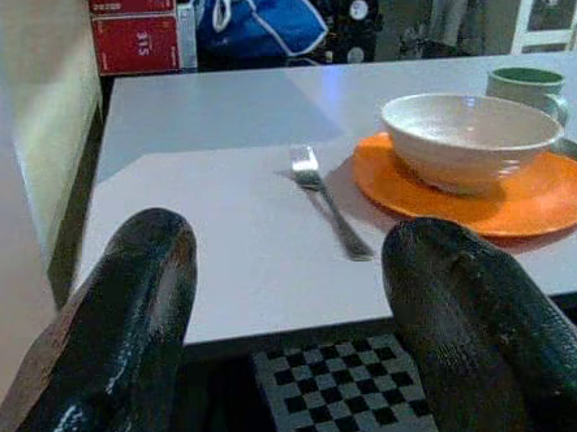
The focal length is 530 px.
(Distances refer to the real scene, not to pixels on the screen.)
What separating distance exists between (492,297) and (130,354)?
0.047 meters

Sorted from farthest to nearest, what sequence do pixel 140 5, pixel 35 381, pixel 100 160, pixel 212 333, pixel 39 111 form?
pixel 140 5 > pixel 100 160 > pixel 39 111 > pixel 212 333 > pixel 35 381

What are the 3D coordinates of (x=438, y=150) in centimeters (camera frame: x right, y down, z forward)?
(12.3, -5.5, 44.9)

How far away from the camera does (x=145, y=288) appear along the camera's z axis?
71 millimetres

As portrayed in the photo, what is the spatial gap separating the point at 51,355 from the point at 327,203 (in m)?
0.428

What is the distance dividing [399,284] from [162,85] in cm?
79.4

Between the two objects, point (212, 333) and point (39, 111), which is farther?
point (39, 111)

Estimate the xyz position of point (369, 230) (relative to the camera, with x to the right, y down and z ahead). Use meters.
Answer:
(0.065, 0.012, 0.445)

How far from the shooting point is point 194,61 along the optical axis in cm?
94.2

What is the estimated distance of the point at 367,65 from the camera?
0.938m

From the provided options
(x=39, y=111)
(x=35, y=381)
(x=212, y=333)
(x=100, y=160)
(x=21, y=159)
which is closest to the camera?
(x=35, y=381)

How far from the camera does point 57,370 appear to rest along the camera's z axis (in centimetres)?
5.9

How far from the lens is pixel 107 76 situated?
2.978ft

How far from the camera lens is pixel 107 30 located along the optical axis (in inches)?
34.54

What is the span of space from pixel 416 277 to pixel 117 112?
0.706m

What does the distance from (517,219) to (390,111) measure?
153mm

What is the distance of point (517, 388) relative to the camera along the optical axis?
0.064 metres

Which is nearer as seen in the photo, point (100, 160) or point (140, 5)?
point (100, 160)

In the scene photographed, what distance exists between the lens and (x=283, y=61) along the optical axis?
40.51 inches

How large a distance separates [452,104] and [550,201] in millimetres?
138

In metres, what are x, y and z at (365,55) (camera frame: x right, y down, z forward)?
(0.180, -0.382, 1.260)

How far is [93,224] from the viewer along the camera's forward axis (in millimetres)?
445

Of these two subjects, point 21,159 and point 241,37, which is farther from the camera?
point 241,37
